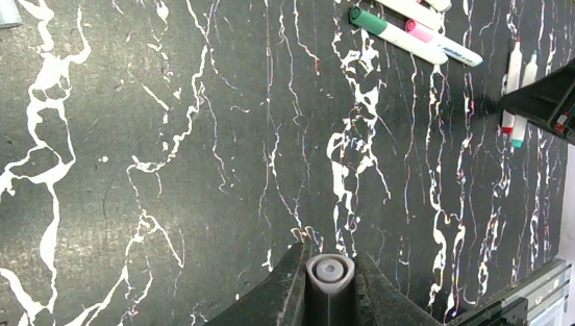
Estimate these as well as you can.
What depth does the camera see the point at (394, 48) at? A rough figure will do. 37 cm.
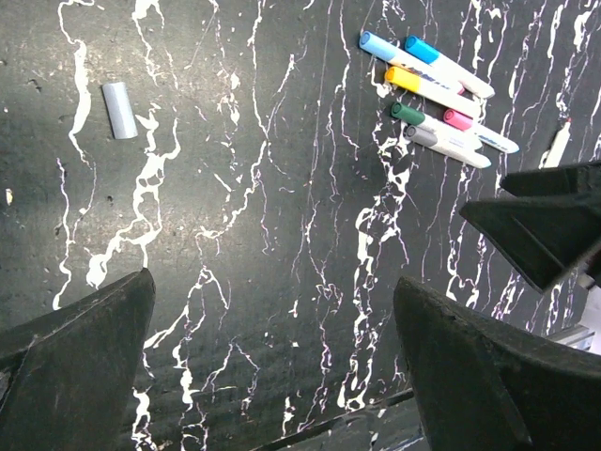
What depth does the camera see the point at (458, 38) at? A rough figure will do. 37 cm.
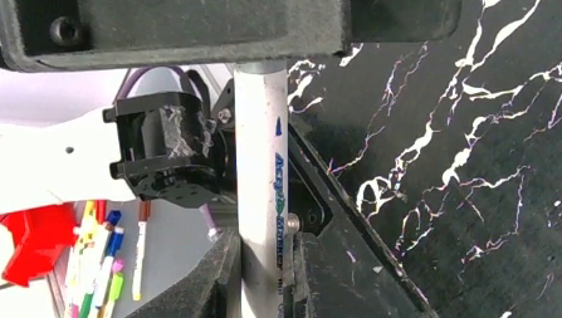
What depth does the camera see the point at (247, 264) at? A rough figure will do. 14 cm.
